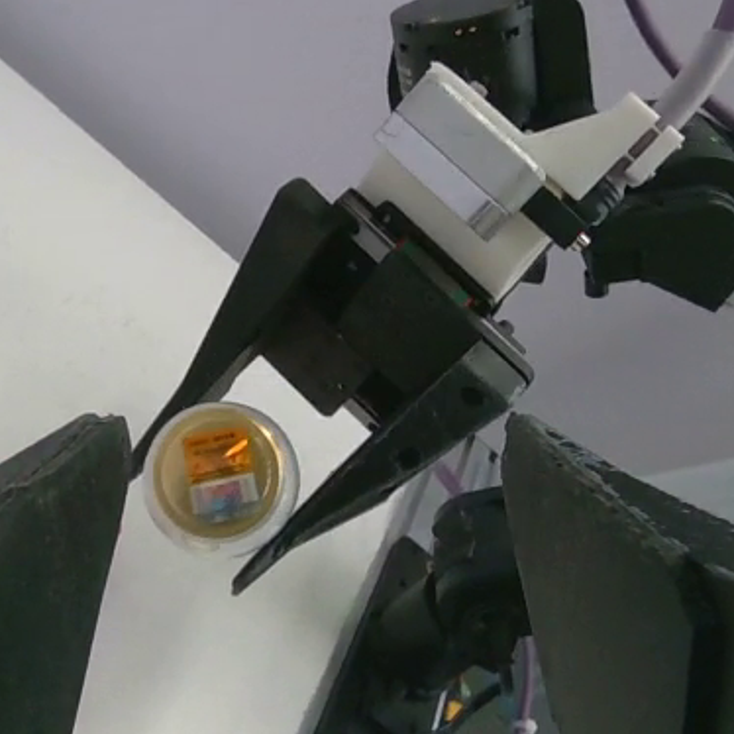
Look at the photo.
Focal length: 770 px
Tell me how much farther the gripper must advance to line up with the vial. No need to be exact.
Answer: 3cm
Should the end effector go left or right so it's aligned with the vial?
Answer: left
